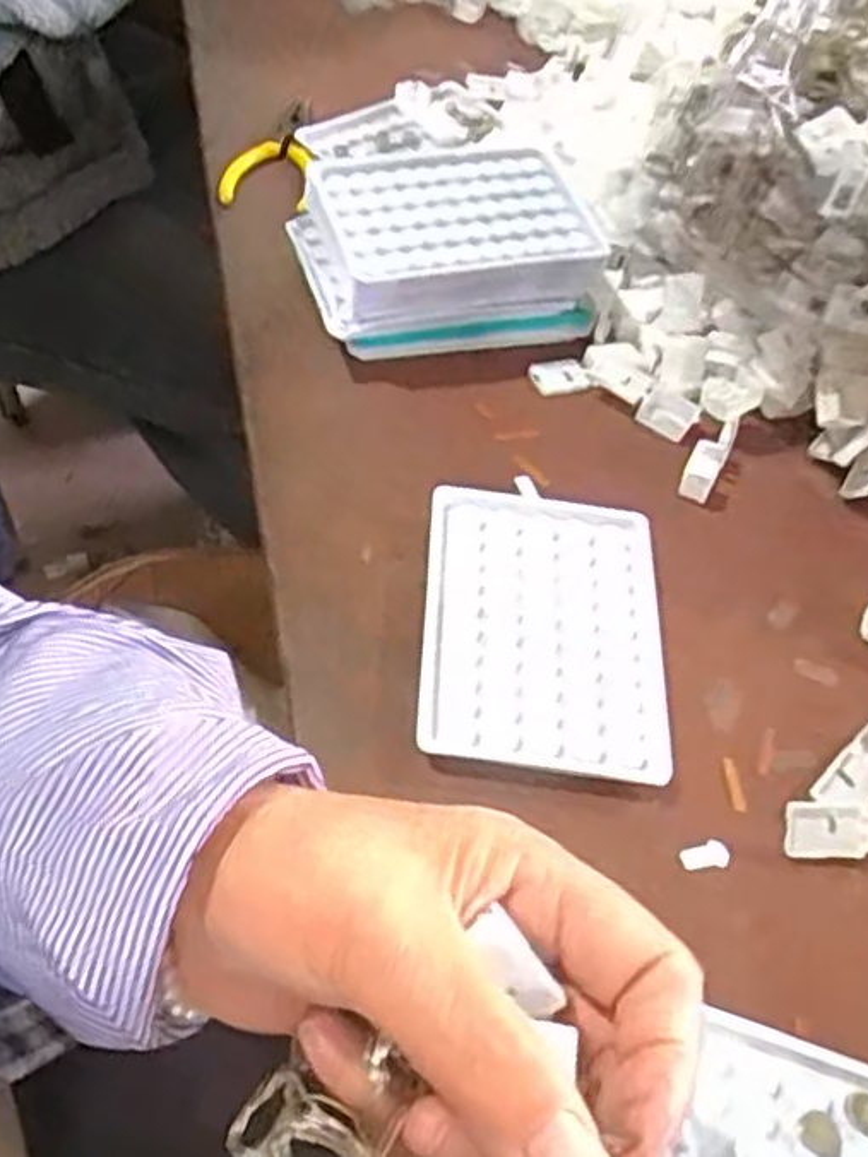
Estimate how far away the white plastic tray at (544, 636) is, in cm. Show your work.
Edge pixels: (548, 498), (548, 772)
Physical size ≈ 11.2 cm
Size in pixels = 772 − 498 = 274 px
Focal length ≈ 1030 px
Depth = focal length × physical size ÷ size in pixels = 1030 × 11.2 ÷ 274 = 42.1 cm
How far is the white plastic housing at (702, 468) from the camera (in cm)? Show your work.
Edge pixels: (714, 441), (688, 500)
Physical size ≈ 3.0 cm
Size in pixels = √((714 − 688)² + (500 − 441)²) = 64 px
Depth = focal length × physical size ÷ size in pixels = 1030 × 3.0 ÷ 64 = 48.3 cm
